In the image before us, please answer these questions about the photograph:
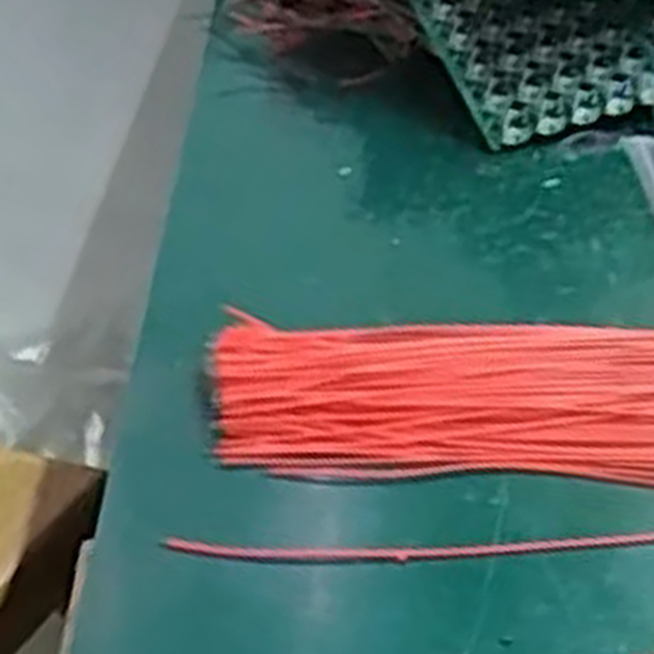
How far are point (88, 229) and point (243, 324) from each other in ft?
4.035

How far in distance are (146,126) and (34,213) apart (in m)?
0.191

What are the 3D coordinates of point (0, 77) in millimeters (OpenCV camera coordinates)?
(-372, -286, 1529)

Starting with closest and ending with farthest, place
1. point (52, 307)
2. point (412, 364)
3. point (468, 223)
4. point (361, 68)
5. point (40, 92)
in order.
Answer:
point (412, 364)
point (468, 223)
point (361, 68)
point (40, 92)
point (52, 307)

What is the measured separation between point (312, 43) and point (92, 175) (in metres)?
0.893

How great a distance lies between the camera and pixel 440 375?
16.71 inches

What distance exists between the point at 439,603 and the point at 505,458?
6.7 cm

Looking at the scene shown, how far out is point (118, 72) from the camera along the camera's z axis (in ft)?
4.973

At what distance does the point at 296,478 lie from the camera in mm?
411

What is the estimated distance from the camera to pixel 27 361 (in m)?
1.546

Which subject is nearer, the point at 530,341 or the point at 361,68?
the point at 530,341

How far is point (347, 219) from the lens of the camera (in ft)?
1.965

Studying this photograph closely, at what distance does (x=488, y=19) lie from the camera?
659mm

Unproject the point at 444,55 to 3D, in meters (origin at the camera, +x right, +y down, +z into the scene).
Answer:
(0.060, -0.140, 0.673)

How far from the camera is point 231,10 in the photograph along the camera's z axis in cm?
82.5

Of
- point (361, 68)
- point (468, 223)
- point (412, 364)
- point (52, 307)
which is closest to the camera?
point (412, 364)

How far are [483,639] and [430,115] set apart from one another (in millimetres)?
379

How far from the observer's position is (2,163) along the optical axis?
5.230 feet

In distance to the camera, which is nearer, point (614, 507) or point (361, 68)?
point (614, 507)

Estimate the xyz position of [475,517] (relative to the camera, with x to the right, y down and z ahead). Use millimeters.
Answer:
(44, 56, 382)

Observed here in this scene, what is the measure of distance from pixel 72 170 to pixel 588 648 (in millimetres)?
1357

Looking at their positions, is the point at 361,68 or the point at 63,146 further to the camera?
the point at 63,146

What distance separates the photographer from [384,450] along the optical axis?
1.364 feet
